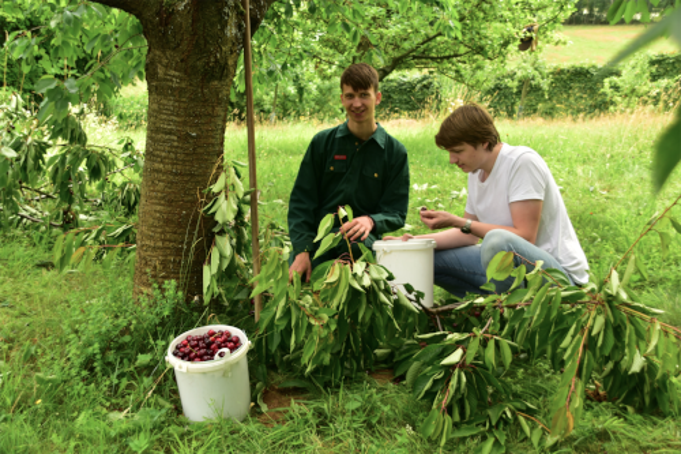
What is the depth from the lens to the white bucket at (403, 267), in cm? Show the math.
Opposite edges: (426, 238), (426, 307)
Physical size across the line of sight ≈ 31.8 cm
Size in the image = 307 - 238 = 69 px
Focal length ≈ 460 px
Depth = focal length * physical size / size in the image = 460 * 31.8 / 69 = 212.0 cm
